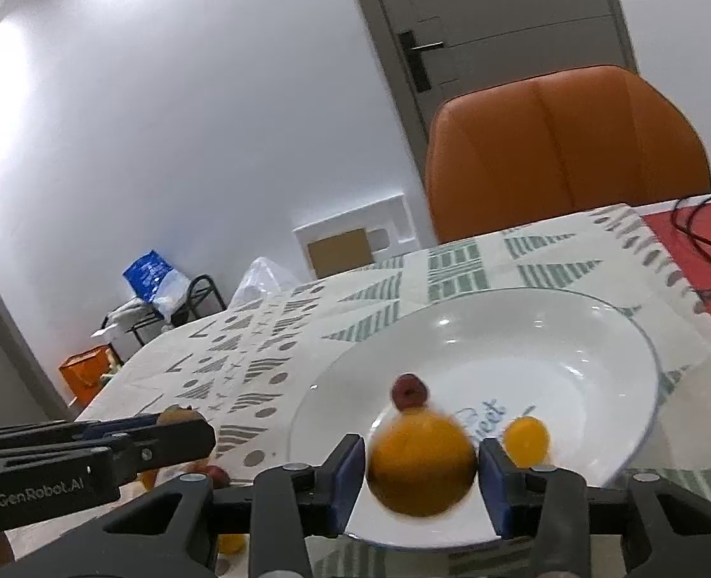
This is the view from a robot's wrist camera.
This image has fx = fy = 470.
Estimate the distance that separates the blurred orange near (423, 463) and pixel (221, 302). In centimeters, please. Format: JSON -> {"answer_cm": 203.8}
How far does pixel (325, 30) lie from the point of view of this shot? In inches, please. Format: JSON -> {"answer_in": 59.8}
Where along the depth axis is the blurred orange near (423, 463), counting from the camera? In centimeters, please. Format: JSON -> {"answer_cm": 11.5}
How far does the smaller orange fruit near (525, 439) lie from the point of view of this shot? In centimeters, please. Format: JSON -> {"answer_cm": 20.7}
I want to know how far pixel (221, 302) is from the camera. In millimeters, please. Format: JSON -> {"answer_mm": 2057}
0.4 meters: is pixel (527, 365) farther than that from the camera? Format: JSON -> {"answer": false}
